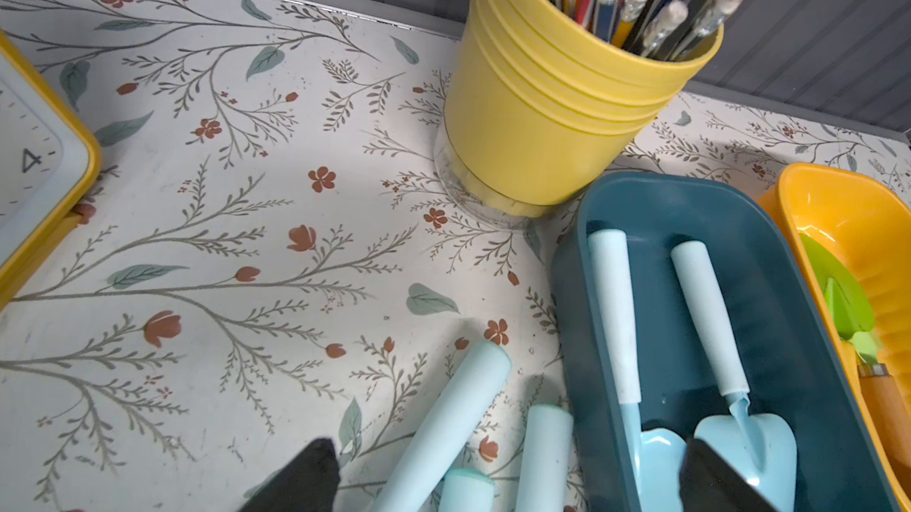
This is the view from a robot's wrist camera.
the pencil cup at (553,98) relative to the jaws, all three axes please
Report lengths in cm.
2.1 cm to the right; 5.2 cm up; 12.2 cm forward

If I wanted my jaws lined up with the dark teal plastic box at (665,209), how far would I slide sideways, in cm?
11.4 cm to the right

Along the gripper's forward direction, how far do the fingertips have left to the dark teal plastic box at (665,209), in cm?
approximately 20.7 cm

